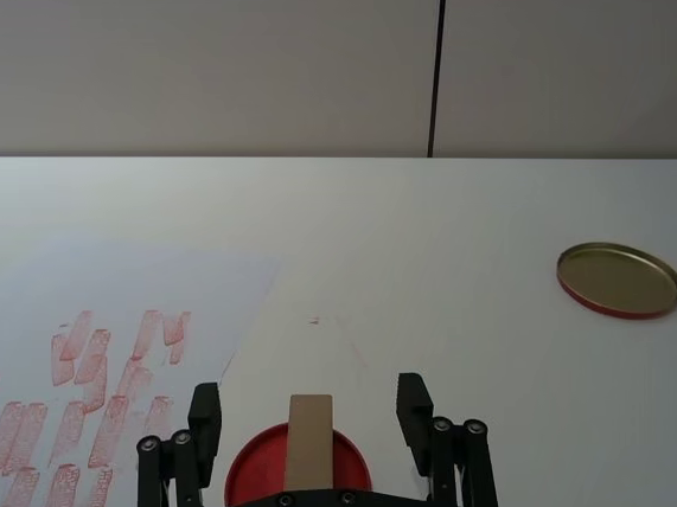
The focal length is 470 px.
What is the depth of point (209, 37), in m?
0.405
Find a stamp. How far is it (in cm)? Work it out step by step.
Location: (310, 437)
Opposite edges: (287, 442), (332, 442)
Size in pixels = 332 - 287 = 45 px
Physical size: about 1.4 cm
Distance from the camera = focal length * physical size / size in pixels = 470 * 1.4 / 45 = 14.6 cm
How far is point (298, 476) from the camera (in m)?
0.141
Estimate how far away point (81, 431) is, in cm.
25.1
